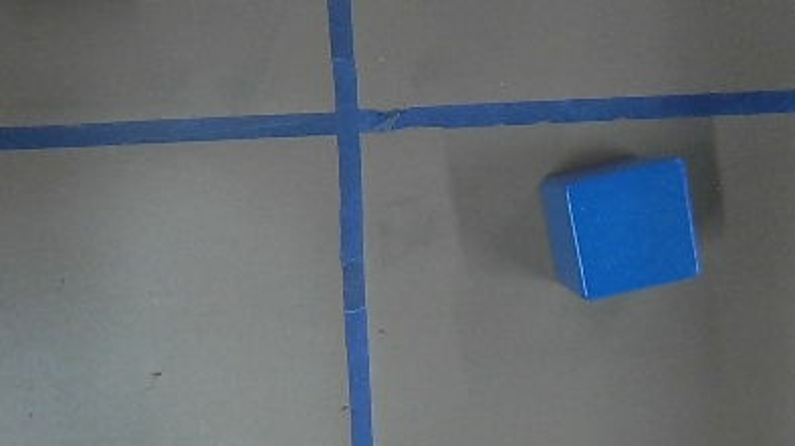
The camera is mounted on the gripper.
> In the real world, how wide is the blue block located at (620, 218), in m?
around 0.058 m
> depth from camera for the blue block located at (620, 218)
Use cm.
around 37.9 cm
